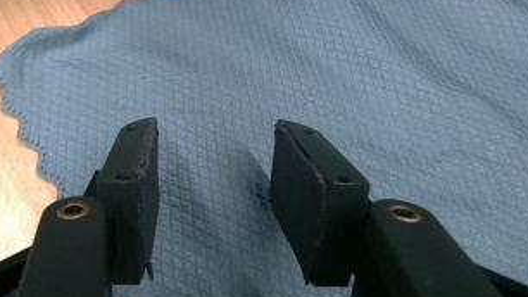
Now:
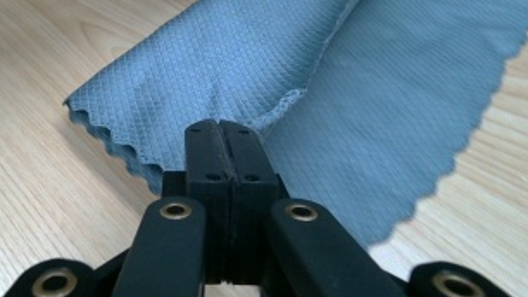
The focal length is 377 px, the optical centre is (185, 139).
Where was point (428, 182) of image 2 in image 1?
out of view
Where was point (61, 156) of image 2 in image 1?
hidden
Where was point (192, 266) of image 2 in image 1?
on the gripper
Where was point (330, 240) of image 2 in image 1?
on the gripper
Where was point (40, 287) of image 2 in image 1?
on the gripper
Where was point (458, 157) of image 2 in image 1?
out of view
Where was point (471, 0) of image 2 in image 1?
out of view
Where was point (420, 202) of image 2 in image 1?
out of view
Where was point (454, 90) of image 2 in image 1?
out of view
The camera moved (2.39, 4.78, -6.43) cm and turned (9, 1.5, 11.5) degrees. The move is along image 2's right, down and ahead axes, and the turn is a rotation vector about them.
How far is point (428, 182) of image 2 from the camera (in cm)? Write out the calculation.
Same point in image 1: out of view, so can't triangulate
Depth ≈ 13.9 cm
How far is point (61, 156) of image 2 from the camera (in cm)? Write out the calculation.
Same point in image 1: hidden, so can't triangulate
Depth ≈ 15.8 cm
